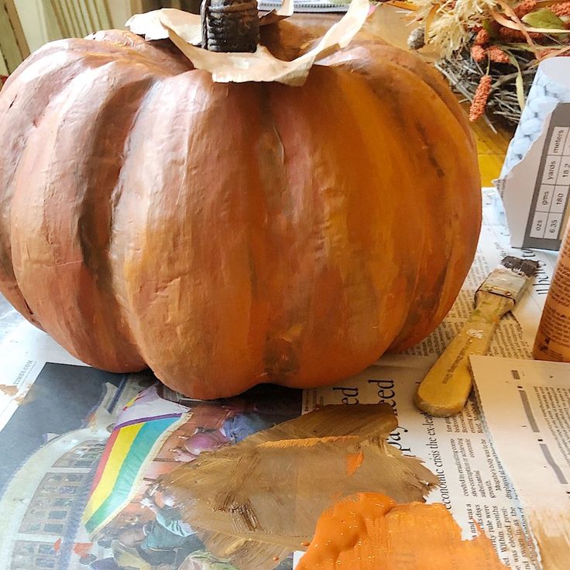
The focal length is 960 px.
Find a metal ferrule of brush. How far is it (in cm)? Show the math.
Location: (504, 283)
Edge pixels: (481, 285), (526, 283)
Apparent size = √((526 - 481)² + (285 - 283)²) = 45 px
Actual size ≈ 2.8 cm
Depth = focal length · actual size / apparent size = 960 · 2.8 / 45 = 59.7 cm
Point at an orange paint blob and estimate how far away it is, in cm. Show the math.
Location: (393, 538)
Edge pixels: (316, 533), (492, 547)
Apparent size = √((492 - 316)² + (547 - 533)²) = 177 px
Actual size ≈ 8.2 cm
Depth = focal length · actual size / apparent size = 960 · 8.2 / 177 = 44.5 cm
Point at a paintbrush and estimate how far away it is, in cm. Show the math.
Location: (473, 338)
Edge pixels: (428, 412), (521, 260)
Apparent size = √((521 - 428)² + (412 - 260)²) = 178 px
Actual size ≈ 10.3 cm
Depth = focal length · actual size / apparent size = 960 · 10.3 / 178 = 55.6 cm
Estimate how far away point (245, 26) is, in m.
0.477
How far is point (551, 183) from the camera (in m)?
0.640
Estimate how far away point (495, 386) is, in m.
0.522
